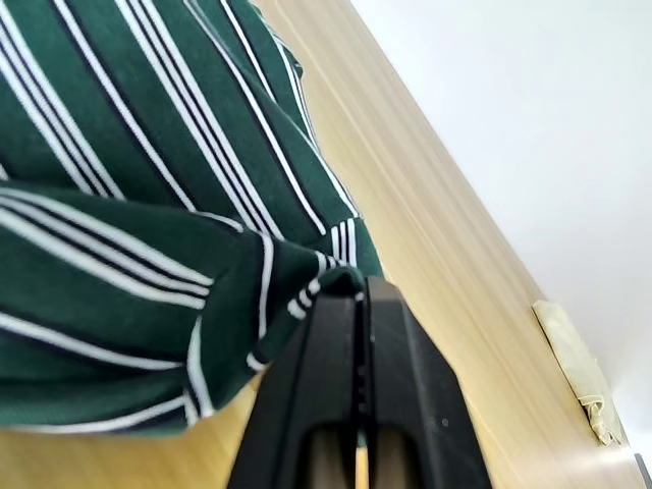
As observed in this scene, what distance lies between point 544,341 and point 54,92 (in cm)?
69.1

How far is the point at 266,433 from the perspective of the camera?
0.055 metres

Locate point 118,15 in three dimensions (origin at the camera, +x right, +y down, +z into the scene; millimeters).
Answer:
(-93, -107, 134)

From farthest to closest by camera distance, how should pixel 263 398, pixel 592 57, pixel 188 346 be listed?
pixel 592 57 > pixel 188 346 > pixel 263 398

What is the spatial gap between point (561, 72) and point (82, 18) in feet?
2.111

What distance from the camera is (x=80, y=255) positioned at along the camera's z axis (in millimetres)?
98

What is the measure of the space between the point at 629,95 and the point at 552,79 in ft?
0.376

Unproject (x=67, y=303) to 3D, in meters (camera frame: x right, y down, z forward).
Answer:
(-0.081, 0.013, 0.095)

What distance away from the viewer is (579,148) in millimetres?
525

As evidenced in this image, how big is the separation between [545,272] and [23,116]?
726 mm

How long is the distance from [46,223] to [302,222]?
90mm

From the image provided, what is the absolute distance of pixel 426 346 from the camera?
2.63 inches

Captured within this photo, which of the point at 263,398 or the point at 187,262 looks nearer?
the point at 263,398

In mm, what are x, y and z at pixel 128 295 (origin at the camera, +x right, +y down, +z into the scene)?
(-66, 12, 101)

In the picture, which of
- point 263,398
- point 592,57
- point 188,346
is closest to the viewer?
point 263,398

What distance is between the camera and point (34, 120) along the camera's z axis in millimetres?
113

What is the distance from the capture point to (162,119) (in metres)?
0.134

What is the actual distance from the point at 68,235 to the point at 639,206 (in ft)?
2.417

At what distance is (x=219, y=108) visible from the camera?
0.144 m

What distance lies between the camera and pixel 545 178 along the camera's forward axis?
559 mm

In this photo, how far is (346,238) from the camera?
0.147 meters

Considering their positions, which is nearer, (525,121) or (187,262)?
(187,262)

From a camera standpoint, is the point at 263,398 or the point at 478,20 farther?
the point at 478,20
